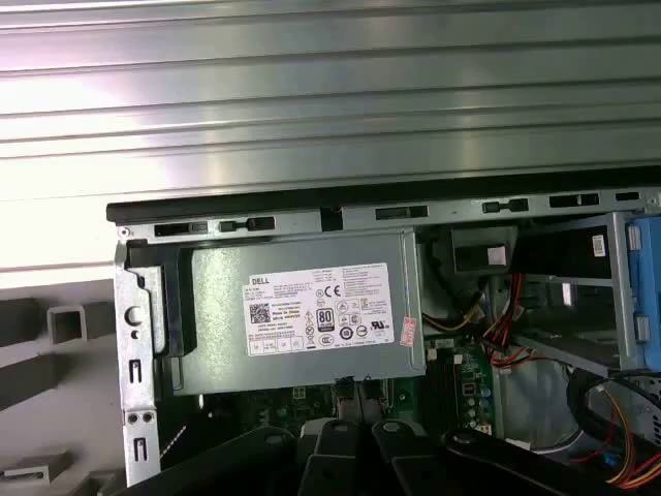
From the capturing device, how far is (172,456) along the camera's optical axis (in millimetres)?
212

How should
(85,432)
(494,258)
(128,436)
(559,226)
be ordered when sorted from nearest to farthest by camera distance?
(128,436)
(494,258)
(559,226)
(85,432)

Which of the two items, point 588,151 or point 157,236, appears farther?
point 588,151

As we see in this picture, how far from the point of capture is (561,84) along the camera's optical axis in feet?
1.250

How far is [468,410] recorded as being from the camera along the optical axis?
1.149 ft

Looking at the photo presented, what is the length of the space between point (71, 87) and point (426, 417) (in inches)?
17.12

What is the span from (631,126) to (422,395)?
0.319m

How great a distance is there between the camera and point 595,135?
38.1 cm

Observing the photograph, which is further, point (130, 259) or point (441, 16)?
point (441, 16)

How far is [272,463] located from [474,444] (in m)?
0.053

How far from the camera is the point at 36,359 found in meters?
0.341

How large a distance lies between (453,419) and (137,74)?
41.8 centimetres

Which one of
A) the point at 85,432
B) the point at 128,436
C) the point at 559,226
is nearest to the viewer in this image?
the point at 128,436

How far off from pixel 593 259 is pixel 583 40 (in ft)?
0.861

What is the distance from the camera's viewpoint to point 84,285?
0.361m

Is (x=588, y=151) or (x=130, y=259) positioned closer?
(x=130, y=259)

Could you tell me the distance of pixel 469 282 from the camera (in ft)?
1.199

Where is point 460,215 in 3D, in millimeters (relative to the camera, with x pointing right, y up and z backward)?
(66, 19, -209)

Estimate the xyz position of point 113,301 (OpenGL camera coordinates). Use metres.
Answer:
(-0.193, -0.043, -0.361)

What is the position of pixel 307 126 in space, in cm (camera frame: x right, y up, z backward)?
(-2.1, 11.6, -37.4)

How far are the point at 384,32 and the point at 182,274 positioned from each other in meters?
0.303

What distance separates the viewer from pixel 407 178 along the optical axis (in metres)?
0.375

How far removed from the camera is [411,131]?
14.82 inches
